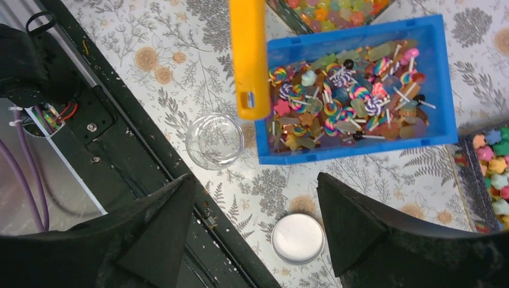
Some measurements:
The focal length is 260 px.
Query: Gripper fingertips — closer to the blue bin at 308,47 or the yellow scoop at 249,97?
Result: the yellow scoop
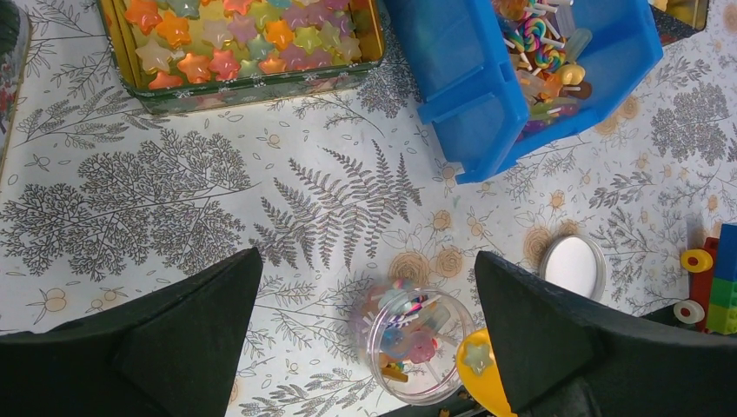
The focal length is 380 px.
Query: Gripper fingertips — closer to the lid at 574,264 or the blue bin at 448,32?
Result: the blue bin
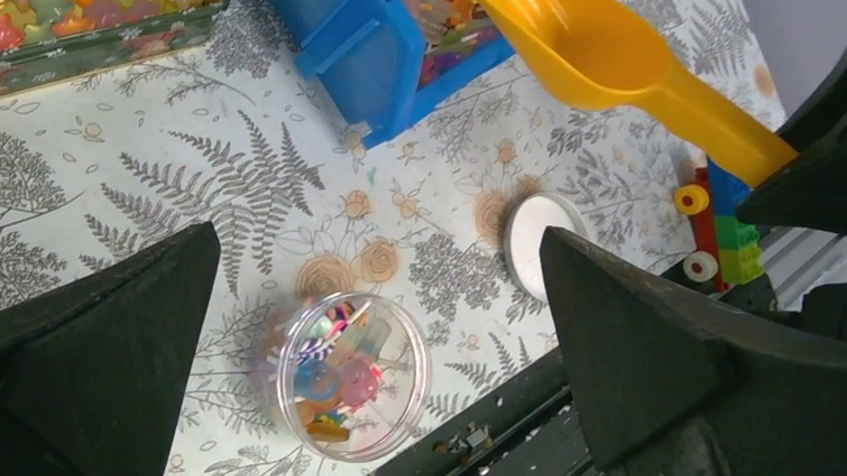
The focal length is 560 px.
Query: Gripper fingertips — closer to the round pale lid or the yellow scoop?
Result: the yellow scoop
